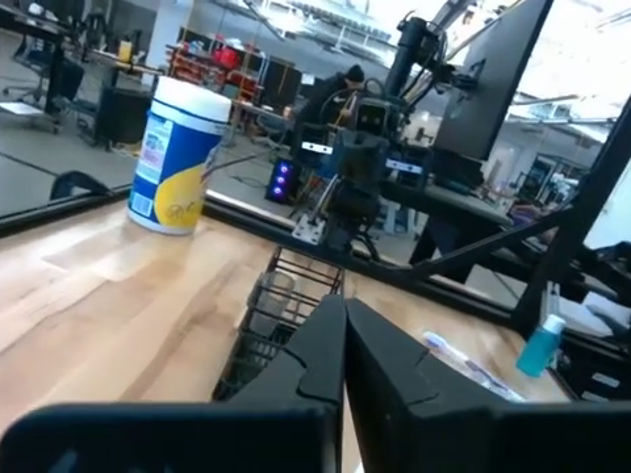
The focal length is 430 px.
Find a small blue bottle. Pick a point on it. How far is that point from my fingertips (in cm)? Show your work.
Where the fingertips would meet: pixel (343, 315), depth ≈ 11.0 cm
Small blue bottle: pixel (543, 342), depth ≈ 47.6 cm
Ahead = object depth − fingertip depth = 47.6 − 11.0 = 36.6 cm
Right of the fingertips ≈ 26.0 cm
Down from the fingertips ≈ 9.5 cm
Straight-line distance = √(ahead² + right² + down²) = √(36.6² + 26.0² + 9.5²) = 45.9 cm
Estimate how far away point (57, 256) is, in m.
0.397
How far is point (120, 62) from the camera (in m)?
3.711
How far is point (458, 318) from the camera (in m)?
0.549
